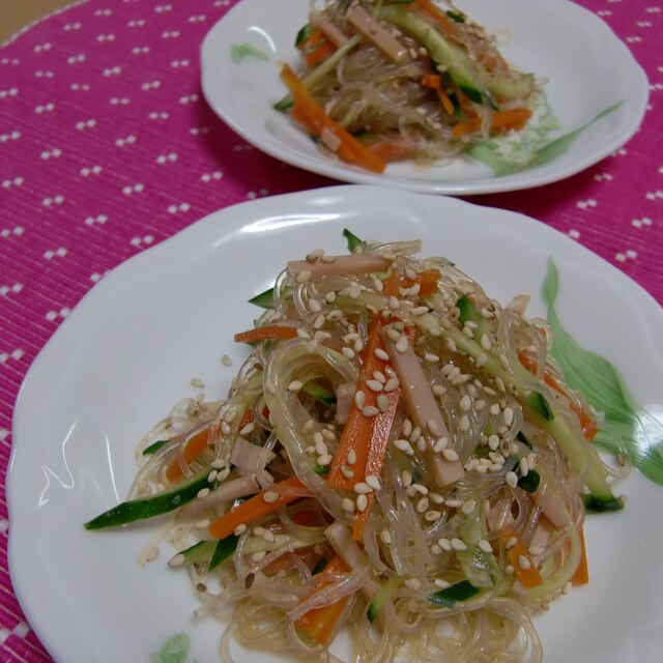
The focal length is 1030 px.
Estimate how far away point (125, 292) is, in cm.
26.8
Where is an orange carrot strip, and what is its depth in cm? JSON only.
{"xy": [330, 125], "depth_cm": 35.2}
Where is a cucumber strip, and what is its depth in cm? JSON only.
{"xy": [152, 503], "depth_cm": 23.9}
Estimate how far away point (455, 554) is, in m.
0.237
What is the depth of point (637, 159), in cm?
36.7
